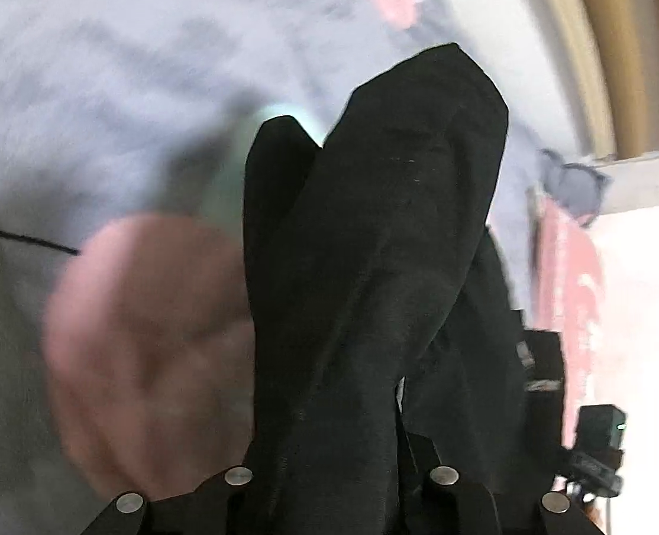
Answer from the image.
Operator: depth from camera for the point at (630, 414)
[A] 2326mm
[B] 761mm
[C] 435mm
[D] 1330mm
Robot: [B] 761mm
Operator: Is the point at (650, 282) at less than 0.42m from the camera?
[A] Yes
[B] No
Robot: [B] No
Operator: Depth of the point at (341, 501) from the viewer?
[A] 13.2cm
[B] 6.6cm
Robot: [B] 6.6cm
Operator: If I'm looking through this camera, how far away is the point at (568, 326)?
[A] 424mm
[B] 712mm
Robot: [B] 712mm
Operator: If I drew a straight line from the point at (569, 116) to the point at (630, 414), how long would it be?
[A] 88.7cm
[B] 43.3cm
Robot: [A] 88.7cm
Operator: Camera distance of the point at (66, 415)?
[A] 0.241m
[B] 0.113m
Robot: [B] 0.113m
